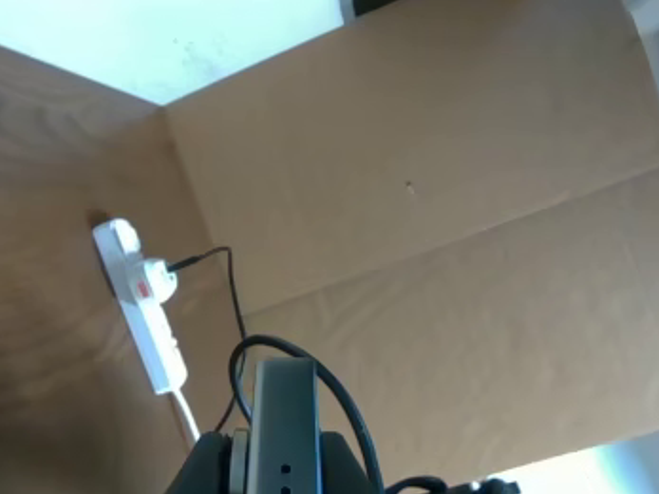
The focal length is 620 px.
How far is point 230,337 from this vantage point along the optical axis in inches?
40.84

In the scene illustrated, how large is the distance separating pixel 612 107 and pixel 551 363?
421 millimetres

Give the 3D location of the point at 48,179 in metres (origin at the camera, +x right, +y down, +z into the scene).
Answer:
(-0.298, -0.071, 0.630)

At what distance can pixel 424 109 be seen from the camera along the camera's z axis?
103.5cm

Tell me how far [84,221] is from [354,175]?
510 millimetres

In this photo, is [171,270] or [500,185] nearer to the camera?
[171,270]

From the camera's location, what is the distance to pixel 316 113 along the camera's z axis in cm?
105.9

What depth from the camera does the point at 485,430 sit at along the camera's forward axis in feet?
3.518

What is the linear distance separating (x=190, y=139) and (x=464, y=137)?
0.472 metres

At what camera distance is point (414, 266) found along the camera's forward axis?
1068mm

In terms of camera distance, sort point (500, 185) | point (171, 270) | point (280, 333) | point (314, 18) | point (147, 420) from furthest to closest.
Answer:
point (280, 333), point (500, 185), point (314, 18), point (171, 270), point (147, 420)

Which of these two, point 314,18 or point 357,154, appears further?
point 357,154

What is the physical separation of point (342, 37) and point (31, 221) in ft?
2.127

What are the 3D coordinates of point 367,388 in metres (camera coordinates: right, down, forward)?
(0.064, 0.249, 1.098)

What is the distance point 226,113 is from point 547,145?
1.763ft

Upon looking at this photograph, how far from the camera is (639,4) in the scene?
2.501 m

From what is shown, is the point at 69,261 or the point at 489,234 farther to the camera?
the point at 489,234

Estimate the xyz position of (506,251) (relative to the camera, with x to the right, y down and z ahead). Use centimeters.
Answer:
(28.8, 0.8, 104.4)

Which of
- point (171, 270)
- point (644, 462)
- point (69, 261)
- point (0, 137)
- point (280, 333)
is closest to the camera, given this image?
point (0, 137)

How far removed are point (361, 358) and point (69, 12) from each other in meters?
0.723

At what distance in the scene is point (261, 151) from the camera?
1.079m

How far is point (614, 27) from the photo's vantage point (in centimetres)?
98.3

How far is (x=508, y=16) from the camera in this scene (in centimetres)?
100.3
